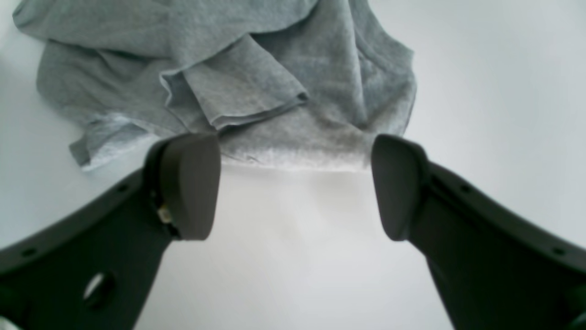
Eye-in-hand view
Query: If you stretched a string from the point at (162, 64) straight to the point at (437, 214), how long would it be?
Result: 10.7 in.
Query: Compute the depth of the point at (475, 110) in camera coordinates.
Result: 7.6 in.
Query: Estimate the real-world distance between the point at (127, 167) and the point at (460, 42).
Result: 12.4 in.
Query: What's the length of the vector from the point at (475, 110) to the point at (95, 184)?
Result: 13.0 in.
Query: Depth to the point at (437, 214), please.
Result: 2.8 in.
